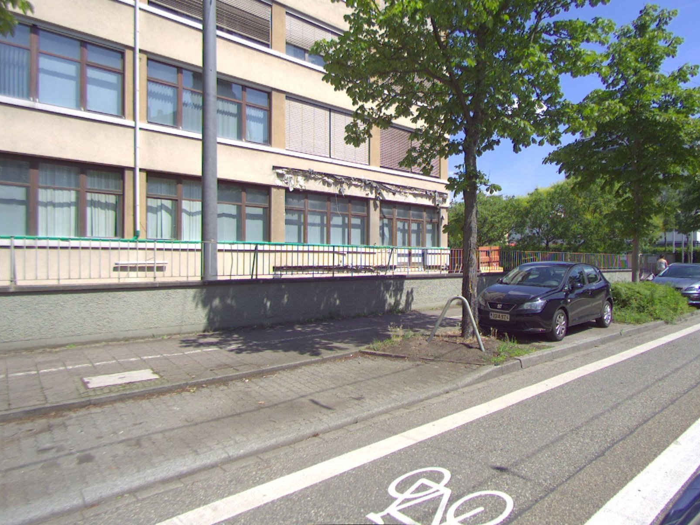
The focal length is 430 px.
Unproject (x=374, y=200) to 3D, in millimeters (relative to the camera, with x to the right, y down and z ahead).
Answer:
(1335, -3188, 23218)

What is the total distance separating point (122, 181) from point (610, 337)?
52.0 feet

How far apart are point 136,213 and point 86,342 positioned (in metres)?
9.74

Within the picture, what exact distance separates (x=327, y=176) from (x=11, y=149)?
39.5ft

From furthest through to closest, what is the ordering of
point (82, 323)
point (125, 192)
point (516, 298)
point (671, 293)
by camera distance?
1. point (125, 192)
2. point (671, 293)
3. point (516, 298)
4. point (82, 323)

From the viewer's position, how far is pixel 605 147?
12.4 m

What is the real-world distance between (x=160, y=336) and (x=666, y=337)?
31.8 ft

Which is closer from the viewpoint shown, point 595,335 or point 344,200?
point 595,335

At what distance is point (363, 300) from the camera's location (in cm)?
1091

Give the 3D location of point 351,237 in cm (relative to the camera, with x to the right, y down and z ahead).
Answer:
(8, -125, 2295)

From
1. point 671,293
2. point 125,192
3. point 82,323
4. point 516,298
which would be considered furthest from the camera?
point 125,192

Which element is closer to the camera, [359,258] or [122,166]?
[122,166]

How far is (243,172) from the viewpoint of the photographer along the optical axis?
60.7ft

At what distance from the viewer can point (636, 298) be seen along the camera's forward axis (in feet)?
36.0

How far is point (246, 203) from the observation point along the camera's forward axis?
18833 mm

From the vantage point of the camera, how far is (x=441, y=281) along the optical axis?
1280cm

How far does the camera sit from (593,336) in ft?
26.8

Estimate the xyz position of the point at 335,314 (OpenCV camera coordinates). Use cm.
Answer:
(-34, 118, 1028)

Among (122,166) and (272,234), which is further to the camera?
(272,234)

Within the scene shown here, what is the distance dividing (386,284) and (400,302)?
67cm

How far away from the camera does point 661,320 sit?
10433 millimetres

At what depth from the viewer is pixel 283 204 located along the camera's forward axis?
19791 millimetres

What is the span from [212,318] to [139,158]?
10.2m
